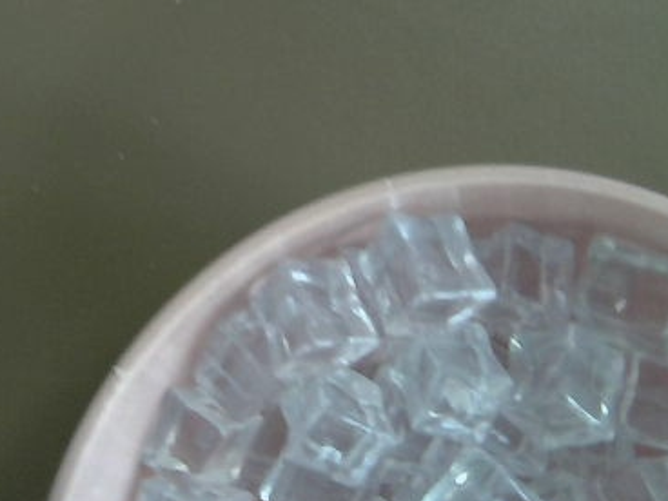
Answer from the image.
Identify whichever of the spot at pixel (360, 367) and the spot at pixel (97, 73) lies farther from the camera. spot at pixel (97, 73)
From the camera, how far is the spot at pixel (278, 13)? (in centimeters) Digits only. 27.3
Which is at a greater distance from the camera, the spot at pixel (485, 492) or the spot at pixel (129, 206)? spot at pixel (129, 206)
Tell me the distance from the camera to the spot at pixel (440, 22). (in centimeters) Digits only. 28.0
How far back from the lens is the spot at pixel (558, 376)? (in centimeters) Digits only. 21.9
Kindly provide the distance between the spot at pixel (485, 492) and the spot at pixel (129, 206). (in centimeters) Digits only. 13.7
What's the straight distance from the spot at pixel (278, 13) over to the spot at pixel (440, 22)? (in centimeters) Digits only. 5.4
